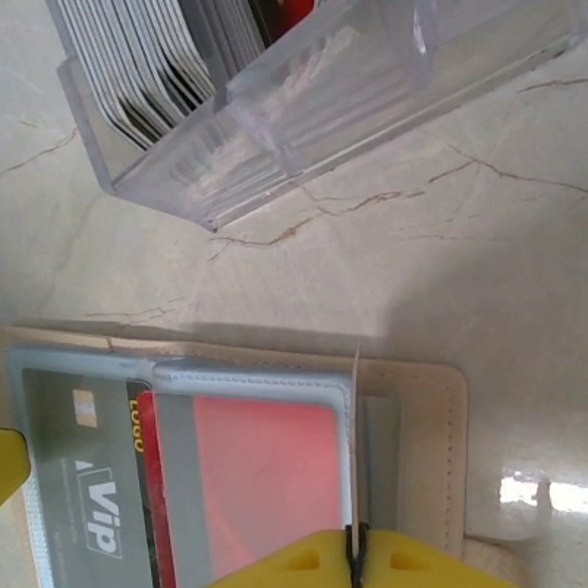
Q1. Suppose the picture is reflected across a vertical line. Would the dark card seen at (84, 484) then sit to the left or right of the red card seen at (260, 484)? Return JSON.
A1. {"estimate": "right"}

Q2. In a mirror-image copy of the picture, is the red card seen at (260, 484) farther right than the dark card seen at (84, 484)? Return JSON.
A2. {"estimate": "no"}

